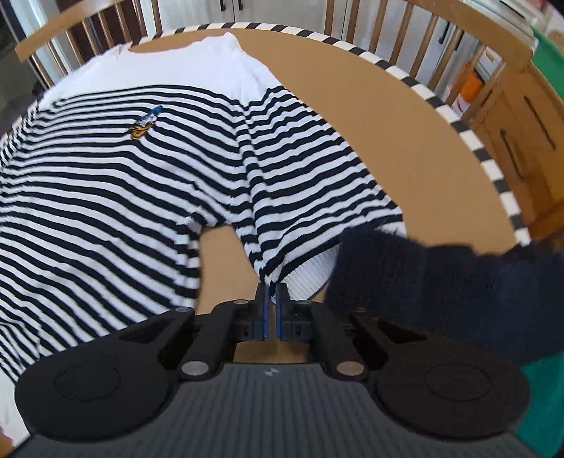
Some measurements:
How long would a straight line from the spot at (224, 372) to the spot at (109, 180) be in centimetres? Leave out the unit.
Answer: 24.6
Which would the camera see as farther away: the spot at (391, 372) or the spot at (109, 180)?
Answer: spot at (109, 180)
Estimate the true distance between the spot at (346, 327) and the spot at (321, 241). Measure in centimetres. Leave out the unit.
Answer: 11.2
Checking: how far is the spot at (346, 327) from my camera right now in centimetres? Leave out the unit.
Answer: 8.3
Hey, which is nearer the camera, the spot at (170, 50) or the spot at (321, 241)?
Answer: spot at (321, 241)
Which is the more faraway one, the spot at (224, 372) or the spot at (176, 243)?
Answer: spot at (176, 243)
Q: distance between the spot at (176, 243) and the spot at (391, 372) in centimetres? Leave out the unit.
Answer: 18.3
